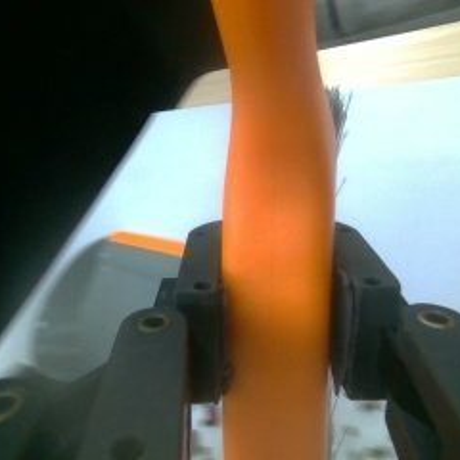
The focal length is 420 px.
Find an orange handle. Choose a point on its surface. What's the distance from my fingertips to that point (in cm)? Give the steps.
Where the fingertips would meet: at (264, 253), depth: about 11.2 cm
Orange handle: at (278, 198), depth: about 8.0 cm
Forward = object depth - fingertip depth = 8.0 - 11.2 = -3.2 cm
Right of the fingertips: about 0.0 cm
Down from the fingertips: about -1.2 cm
Total distance = sqrt(forward^2 + right^2 + down^2) = sqrt((-3.2)^2 + 0.0^2 + (-1.2)^2) = 3.4 cm
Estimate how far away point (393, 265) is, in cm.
25.7
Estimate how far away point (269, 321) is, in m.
0.08
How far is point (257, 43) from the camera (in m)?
0.08
